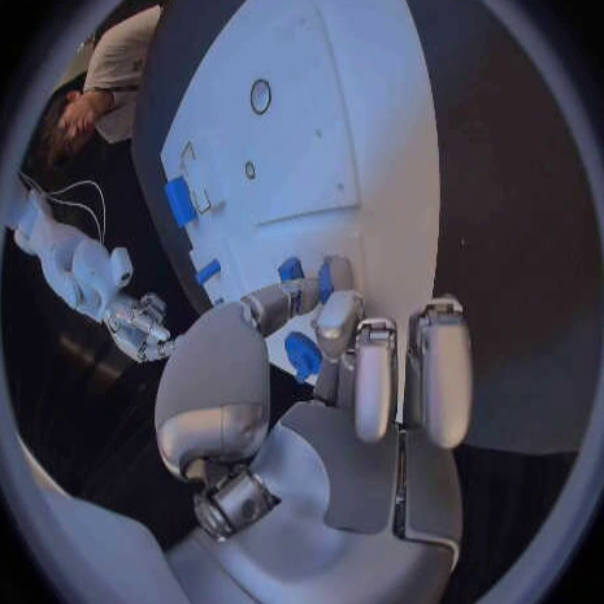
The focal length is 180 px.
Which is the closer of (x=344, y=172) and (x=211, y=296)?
(x=344, y=172)

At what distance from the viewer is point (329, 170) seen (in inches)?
4.30

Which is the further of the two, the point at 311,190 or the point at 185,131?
the point at 185,131

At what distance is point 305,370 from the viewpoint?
0.774ft

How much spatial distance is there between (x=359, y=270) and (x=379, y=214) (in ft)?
0.133

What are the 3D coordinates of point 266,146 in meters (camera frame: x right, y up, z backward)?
(-0.029, 0.101, -0.122)

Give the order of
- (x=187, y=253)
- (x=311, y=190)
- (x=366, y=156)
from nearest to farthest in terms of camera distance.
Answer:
(x=366, y=156) < (x=311, y=190) < (x=187, y=253)

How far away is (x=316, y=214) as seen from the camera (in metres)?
0.134

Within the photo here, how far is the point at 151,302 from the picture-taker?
0.844 feet

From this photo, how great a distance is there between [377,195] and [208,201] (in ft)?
0.591

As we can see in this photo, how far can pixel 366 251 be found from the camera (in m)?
0.128

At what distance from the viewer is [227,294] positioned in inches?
11.36

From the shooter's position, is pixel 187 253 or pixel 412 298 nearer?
pixel 412 298

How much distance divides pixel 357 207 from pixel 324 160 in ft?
0.115

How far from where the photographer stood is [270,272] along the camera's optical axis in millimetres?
197

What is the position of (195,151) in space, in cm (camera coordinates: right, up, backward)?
(-13.3, 15.0, -16.8)

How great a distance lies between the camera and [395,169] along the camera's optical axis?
90 millimetres

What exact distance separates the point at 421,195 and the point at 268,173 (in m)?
0.117

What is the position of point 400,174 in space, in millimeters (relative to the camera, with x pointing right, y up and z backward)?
(61, 64, -90)

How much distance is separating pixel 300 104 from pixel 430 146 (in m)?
0.086

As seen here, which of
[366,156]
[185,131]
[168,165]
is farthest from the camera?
[168,165]

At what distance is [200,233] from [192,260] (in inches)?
3.57

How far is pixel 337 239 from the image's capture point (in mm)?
135
